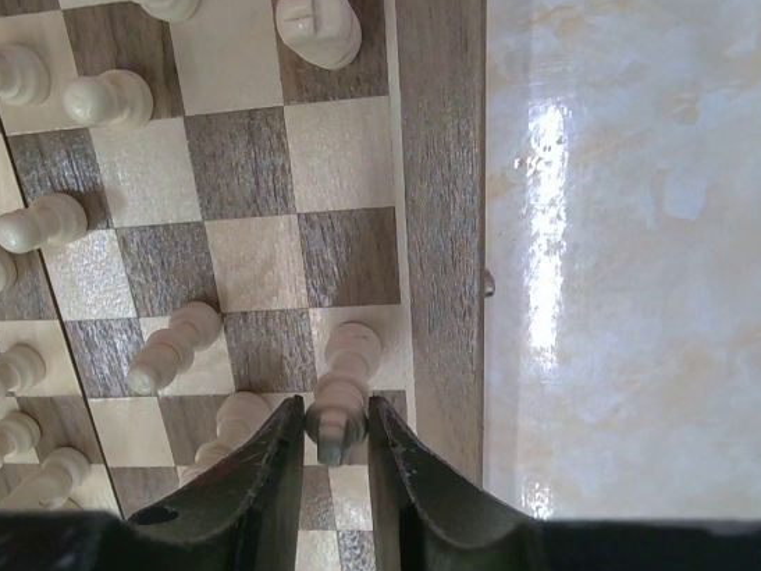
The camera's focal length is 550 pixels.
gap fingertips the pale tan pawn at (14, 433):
13.2 cm
